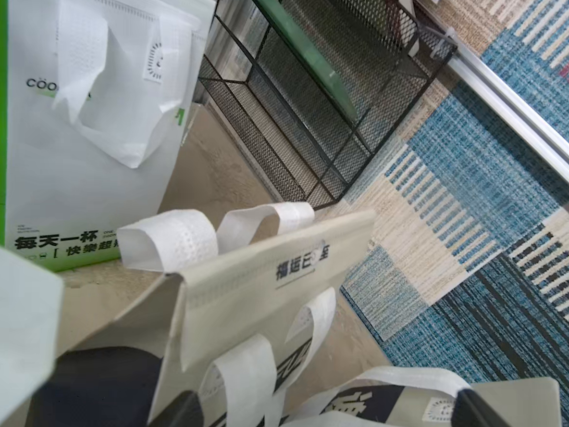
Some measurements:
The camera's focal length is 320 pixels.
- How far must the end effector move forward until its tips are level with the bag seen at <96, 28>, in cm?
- 17.8 cm.
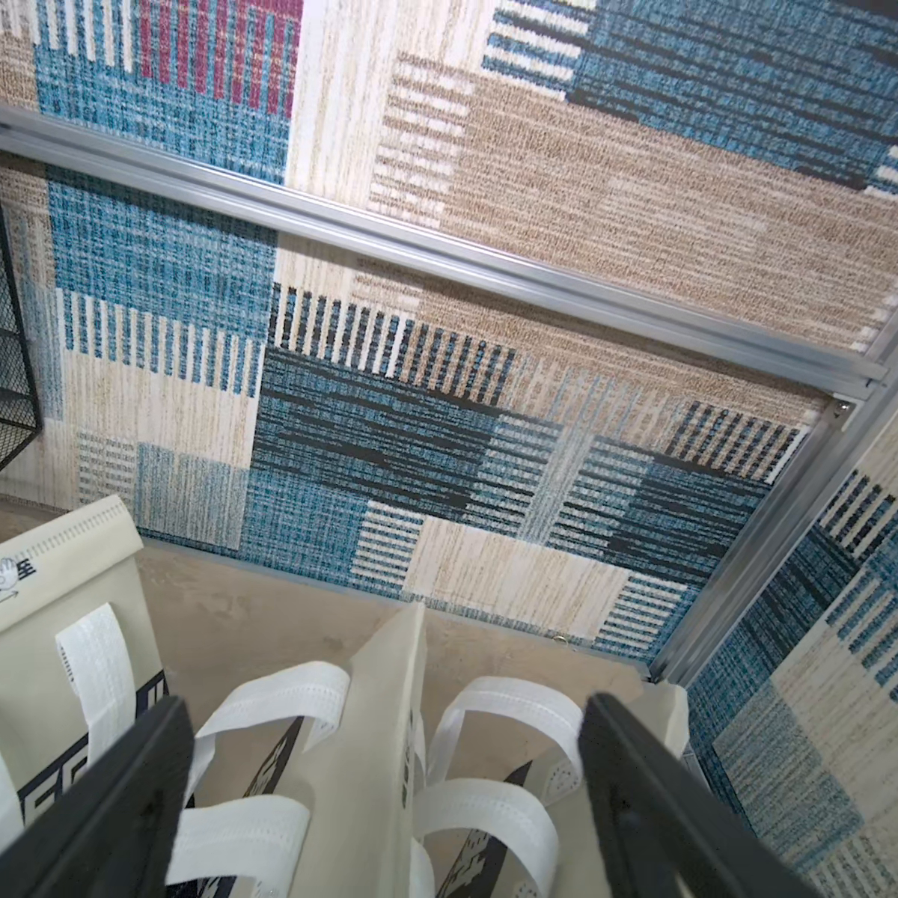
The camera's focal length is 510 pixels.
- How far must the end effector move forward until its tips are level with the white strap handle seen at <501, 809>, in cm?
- 5.9 cm.
